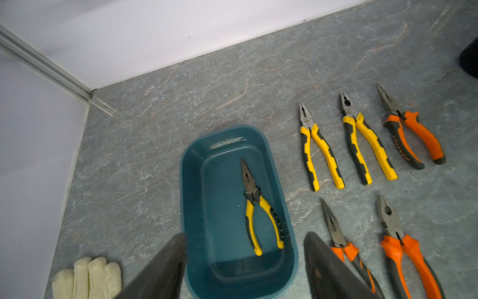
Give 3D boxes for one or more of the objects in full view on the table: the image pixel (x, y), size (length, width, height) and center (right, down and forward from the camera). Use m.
orange black pliers: [393, 123], [0.154, 0.060, 0.021], [0.299, -0.043, 0.305] m

